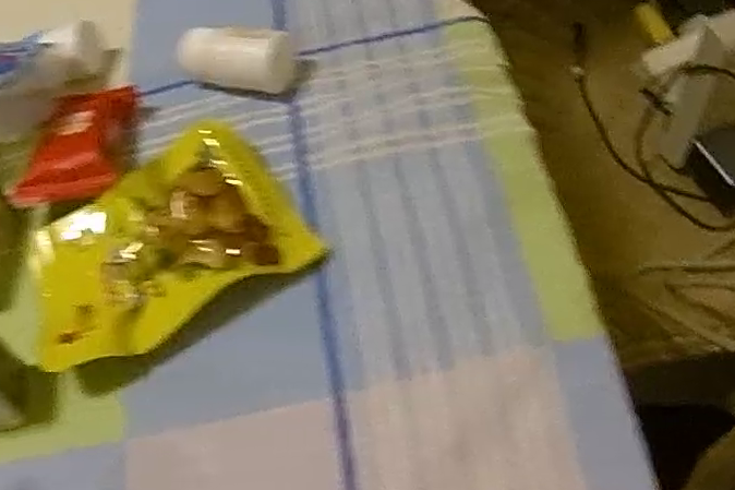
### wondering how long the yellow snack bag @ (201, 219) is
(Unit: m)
That's around 0.106 metres.

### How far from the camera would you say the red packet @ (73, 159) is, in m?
Its depth is about 0.324 metres.

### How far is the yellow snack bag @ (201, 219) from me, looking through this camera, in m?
Estimated at 0.299 metres.

